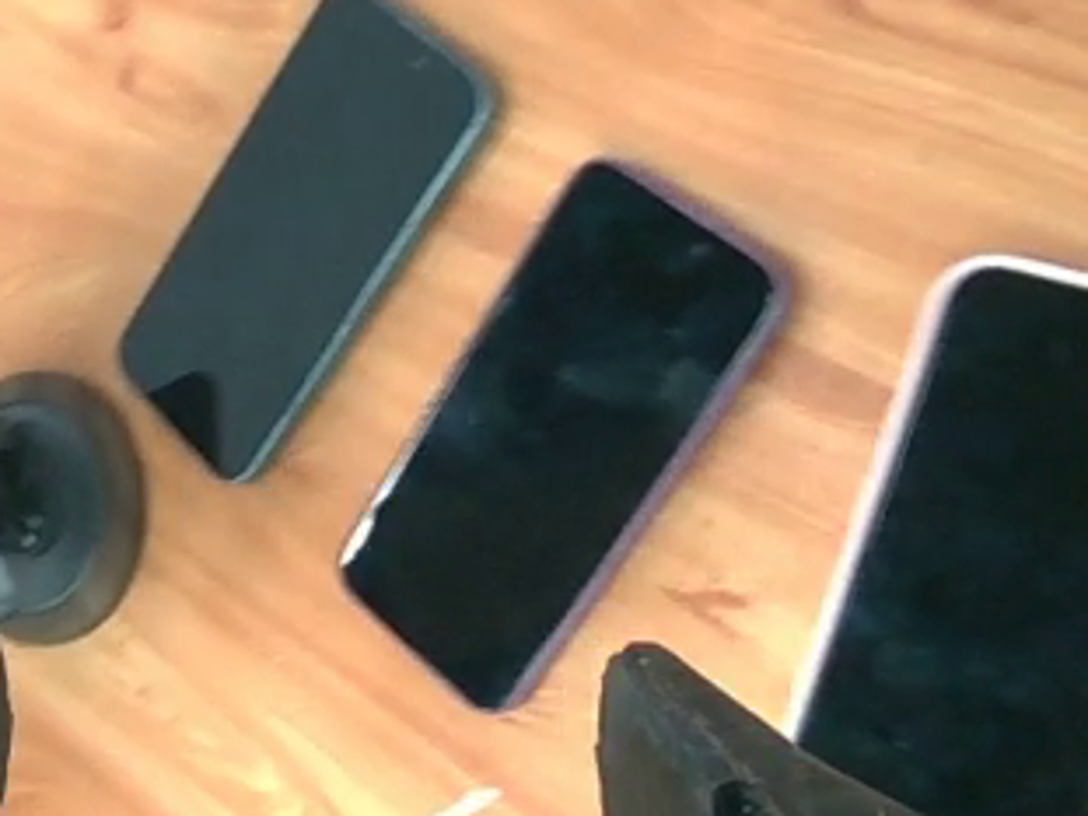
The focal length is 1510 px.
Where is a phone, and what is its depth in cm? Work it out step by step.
Position in the image: (634, 316)
Opposite edges: (410, 649), (699, 215)
Apparent size = √((699 − 410)² + (649 − 215)²) = 521 px
True size ≈ 14.4 cm
Distance from the camera = focal length × true size ÷ apparent size = 1510 × 14.4 ÷ 521 = 41.7 cm
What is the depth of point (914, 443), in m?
0.35
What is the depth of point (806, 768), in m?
0.10
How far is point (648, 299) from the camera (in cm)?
39.4
